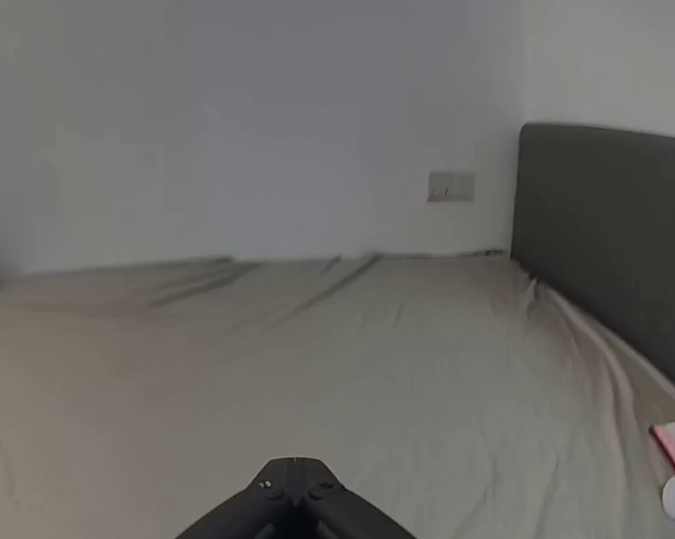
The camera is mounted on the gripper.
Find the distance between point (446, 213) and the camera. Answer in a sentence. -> The camera sees point (446, 213) at a depth of 49.9 inches.
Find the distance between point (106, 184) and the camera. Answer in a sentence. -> The camera sees point (106, 184) at a depth of 45.4 inches.
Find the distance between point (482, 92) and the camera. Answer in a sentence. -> The camera sees point (482, 92) at a depth of 44.2 inches.
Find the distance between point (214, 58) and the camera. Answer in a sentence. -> The camera sees point (214, 58) at a depth of 41.1 inches.
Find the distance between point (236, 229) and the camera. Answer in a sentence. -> The camera sees point (236, 229) at a depth of 48.8 inches.
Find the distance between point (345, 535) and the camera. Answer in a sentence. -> The camera sees point (345, 535) at a depth of 2.8 inches.
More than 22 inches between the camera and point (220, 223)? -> Yes.
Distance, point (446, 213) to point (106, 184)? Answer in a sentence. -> From point (446, 213) to point (106, 184) it is 46.0 inches.
